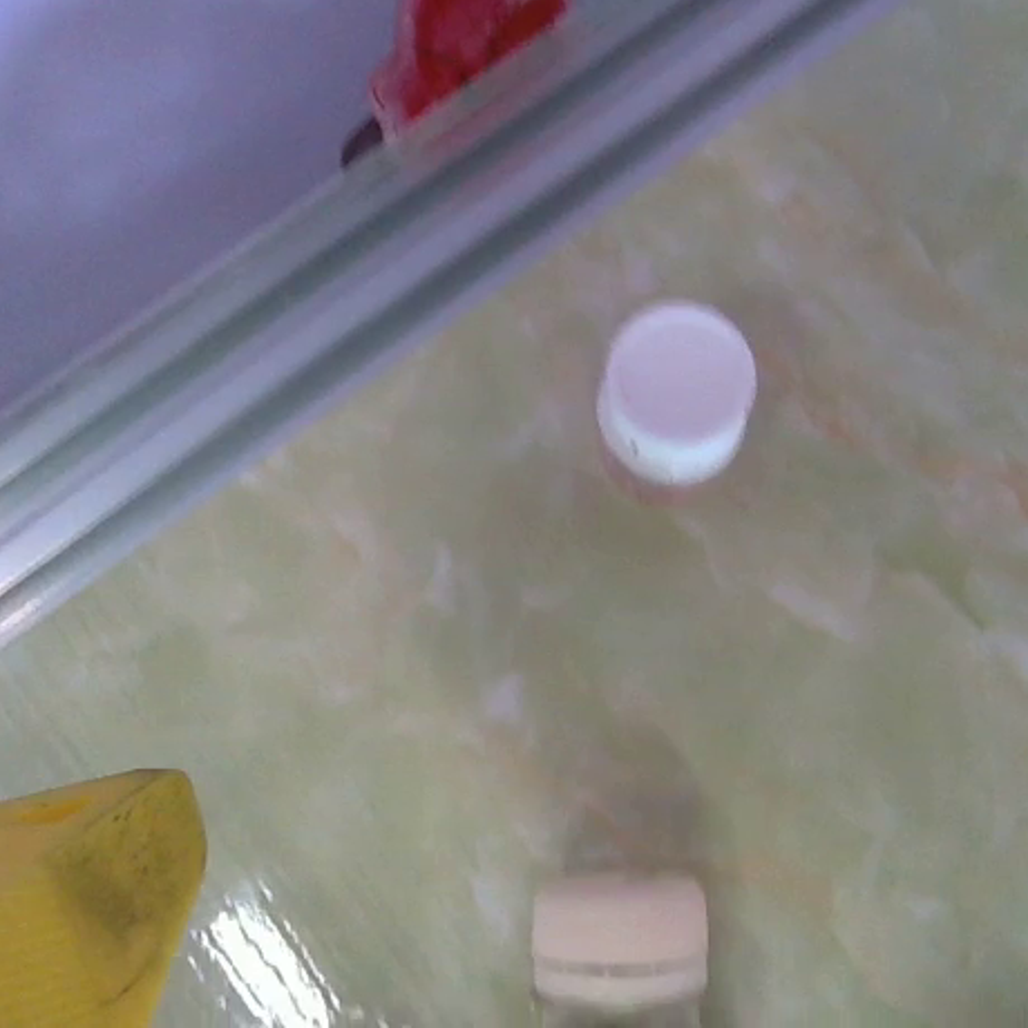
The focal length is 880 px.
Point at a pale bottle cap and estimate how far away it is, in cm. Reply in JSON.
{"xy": [617, 944], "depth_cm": 15.1}
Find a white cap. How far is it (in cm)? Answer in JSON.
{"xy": [676, 392], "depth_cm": 14.6}
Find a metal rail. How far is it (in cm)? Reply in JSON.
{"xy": [327, 258], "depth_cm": 20.9}
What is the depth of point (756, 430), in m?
0.199
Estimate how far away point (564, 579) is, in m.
0.191
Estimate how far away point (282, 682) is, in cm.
18.6
